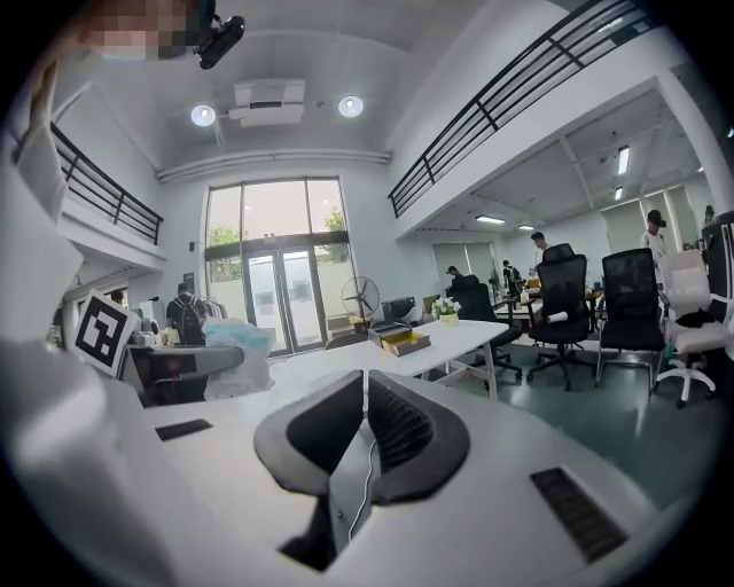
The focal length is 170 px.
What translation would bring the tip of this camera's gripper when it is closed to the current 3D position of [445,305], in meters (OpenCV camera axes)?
(0.509, 0.065, 0.957)

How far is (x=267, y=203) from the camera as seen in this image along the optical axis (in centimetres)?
373.6

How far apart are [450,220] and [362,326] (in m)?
3.49

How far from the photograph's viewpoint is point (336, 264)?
13.584 feet

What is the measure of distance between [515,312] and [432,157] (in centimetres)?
307.6

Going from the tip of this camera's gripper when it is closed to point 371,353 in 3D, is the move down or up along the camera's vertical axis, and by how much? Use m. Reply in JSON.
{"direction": "down", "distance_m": 0.296}

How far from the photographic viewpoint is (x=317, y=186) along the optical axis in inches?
165.27

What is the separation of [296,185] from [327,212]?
46.17 inches

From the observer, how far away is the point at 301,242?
3.88 m

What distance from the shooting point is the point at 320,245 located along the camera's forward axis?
4035mm

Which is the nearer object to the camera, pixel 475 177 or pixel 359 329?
pixel 475 177

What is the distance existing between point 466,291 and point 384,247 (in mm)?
2770

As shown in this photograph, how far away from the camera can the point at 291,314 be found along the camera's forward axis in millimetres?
3696

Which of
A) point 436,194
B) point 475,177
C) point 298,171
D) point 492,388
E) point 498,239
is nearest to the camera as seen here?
point 492,388

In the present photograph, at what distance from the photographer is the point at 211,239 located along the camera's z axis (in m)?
3.17

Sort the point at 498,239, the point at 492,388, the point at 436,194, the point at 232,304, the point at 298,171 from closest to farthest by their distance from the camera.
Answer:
the point at 492,388, the point at 436,194, the point at 232,304, the point at 298,171, the point at 498,239

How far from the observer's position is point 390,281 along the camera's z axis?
428.6 cm

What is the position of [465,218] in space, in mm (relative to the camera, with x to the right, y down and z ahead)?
(2558, -1822, 4051)

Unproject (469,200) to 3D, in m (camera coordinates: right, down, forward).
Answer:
(2.072, -1.785, 3.024)

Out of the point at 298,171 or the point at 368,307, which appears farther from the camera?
the point at 298,171

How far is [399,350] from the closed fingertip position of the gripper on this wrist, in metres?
0.70

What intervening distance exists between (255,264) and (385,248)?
3173 mm

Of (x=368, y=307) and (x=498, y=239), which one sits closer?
(x=368, y=307)

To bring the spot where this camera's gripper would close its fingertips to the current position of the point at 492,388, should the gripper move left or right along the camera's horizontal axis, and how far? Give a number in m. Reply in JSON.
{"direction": "right", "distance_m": 0.764}

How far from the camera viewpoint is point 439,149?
2.55 meters

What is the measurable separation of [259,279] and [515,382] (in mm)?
4602

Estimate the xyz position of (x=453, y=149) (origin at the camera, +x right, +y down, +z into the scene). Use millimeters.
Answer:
(1493, -2411, 2371)
